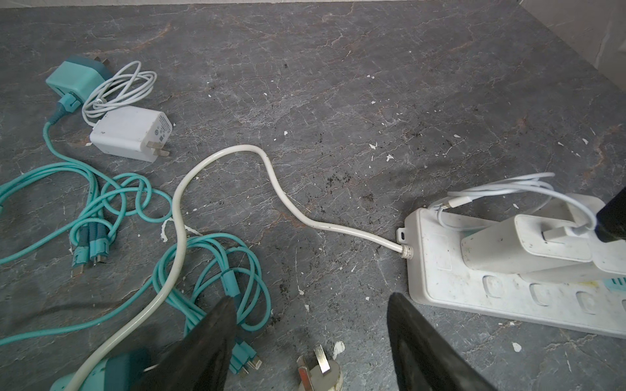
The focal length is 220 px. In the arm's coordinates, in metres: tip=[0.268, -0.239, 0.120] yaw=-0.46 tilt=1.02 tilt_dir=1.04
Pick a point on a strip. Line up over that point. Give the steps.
Strip: pixel (440, 270)
Going straight down, the gripper lands at: (299, 319)
Error right in the image ≈ 0.120 m
Error up in the image ≈ 0.033 m
Image right, in the arm's axes = (cos(yaw), sin(yaw)) = (cos(-0.46), sin(-0.46)) = (0.896, -0.444)
Image up, in the arm's axes = (-sin(yaw), cos(yaw)) = (0.444, 0.896)
Move = error right × image right + error up × image up = 0.120 × (0.896, -0.444) + 0.033 × (0.444, 0.896) = (0.122, -0.024) m
Target = tip + move = (0.268, -0.239) + (0.122, -0.024) = (0.390, -0.263) m
Distance to move = √(0.122² + (-0.024)²) = 0.124 m
Lined up before the move (within 0.02 m)? 0.124 ≥ 0.02, so no
